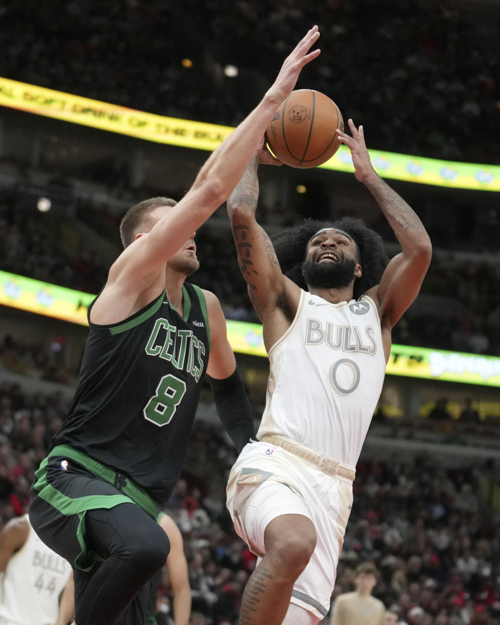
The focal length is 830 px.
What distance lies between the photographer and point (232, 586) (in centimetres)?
1275

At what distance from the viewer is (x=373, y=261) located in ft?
17.3

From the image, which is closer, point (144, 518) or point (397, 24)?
point (144, 518)

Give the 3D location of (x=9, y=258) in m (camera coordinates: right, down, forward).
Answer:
(-6.16, -1.38, 21.31)

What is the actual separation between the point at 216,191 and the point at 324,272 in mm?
1276

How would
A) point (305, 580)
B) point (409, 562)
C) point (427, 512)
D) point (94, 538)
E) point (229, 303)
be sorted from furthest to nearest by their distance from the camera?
point (229, 303) → point (427, 512) → point (409, 562) → point (305, 580) → point (94, 538)

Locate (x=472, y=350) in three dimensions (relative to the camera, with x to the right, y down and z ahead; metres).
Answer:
(6.51, 1.11, 24.42)

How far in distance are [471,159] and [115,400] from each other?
24.6 metres

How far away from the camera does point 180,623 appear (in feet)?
18.8

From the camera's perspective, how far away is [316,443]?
4.17 m

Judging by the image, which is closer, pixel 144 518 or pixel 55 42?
pixel 144 518

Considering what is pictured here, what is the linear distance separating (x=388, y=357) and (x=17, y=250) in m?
18.5

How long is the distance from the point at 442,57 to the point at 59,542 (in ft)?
94.6

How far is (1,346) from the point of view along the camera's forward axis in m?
21.3

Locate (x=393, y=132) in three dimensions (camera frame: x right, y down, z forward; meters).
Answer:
(4.64, -5.82, 26.98)

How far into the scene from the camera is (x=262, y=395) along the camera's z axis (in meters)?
25.5

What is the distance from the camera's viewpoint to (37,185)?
76.3 ft

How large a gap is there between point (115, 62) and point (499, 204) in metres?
14.0

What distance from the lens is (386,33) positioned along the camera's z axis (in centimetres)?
2939

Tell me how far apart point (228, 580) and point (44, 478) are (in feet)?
33.4

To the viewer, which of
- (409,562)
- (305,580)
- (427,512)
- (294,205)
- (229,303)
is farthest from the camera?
(294,205)

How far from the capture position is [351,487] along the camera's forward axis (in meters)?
4.31

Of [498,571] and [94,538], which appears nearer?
[94,538]
